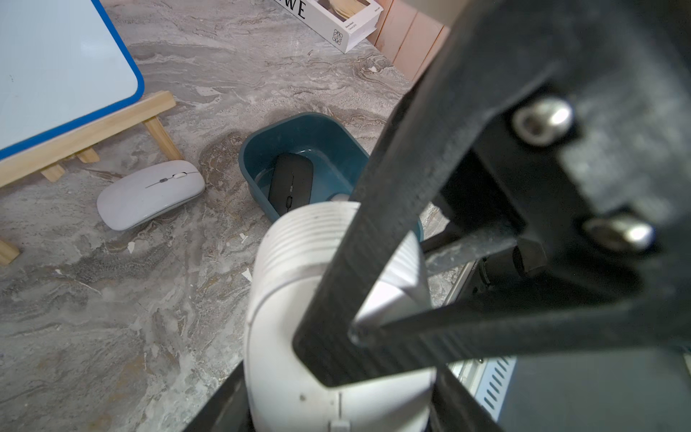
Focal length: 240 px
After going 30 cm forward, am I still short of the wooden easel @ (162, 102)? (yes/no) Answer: No.
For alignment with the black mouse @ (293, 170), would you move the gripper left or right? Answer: Left.
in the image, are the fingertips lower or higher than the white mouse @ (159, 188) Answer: Lower.
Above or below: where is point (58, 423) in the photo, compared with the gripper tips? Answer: Below.
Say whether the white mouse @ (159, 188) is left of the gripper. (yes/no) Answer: Yes.
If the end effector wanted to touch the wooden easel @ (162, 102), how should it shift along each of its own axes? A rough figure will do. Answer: Left: 19 cm, up: 8 cm and forward: 22 cm.
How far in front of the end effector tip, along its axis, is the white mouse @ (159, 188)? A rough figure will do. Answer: 20 cm.
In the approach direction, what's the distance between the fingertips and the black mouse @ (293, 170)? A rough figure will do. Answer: 28 cm.
